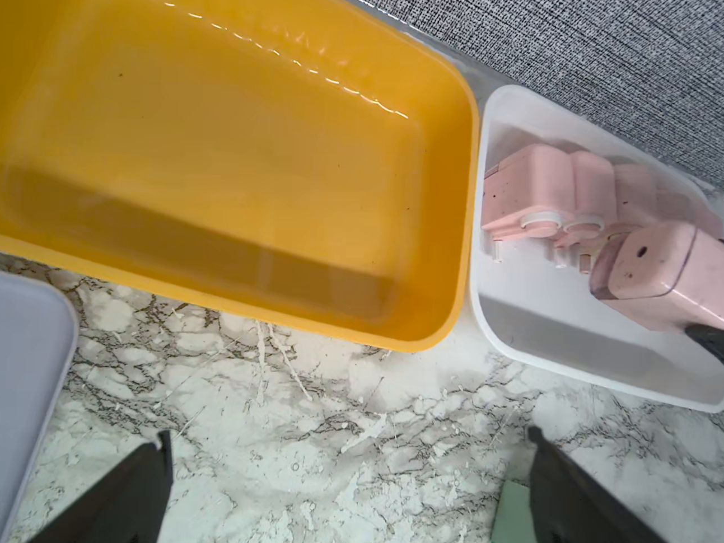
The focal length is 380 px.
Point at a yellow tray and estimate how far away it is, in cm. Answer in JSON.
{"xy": [162, 123], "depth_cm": 29.7}
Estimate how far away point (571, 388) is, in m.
0.399
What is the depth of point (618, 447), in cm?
40.8
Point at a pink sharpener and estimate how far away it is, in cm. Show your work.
Position in the image: (669, 277)
Endpoints: (650, 329), (708, 233)
Size in pixels = √((708 - 650)² + (329 - 233)²) = 112 px
Actual size ≈ 7.8 cm
Depth = focal length × actual size / size in pixels = 380 × 7.8 / 112 = 26.5 cm
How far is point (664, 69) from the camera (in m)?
0.472
